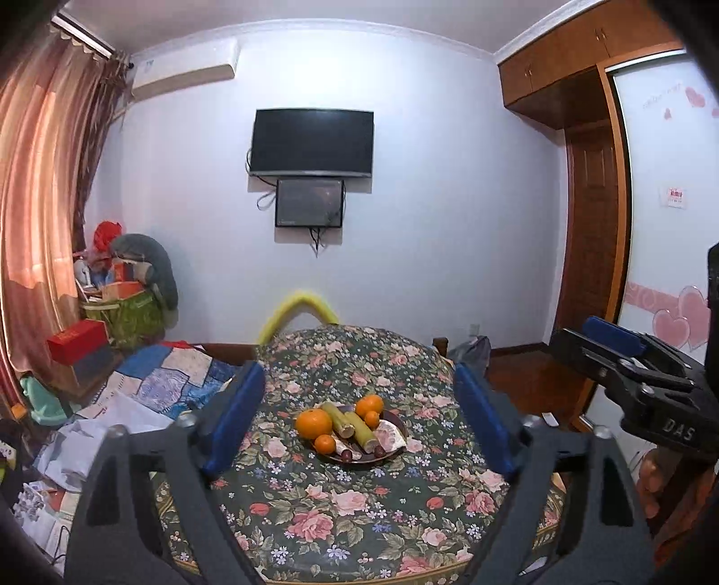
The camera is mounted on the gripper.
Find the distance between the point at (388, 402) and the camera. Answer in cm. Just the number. 63.3
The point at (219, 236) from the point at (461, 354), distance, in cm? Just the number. 169.2
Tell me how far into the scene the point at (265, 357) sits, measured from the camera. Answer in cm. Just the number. 86.4
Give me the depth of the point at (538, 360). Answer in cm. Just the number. 200.4
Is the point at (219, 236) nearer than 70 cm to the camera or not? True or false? false
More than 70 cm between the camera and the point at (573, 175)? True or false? true
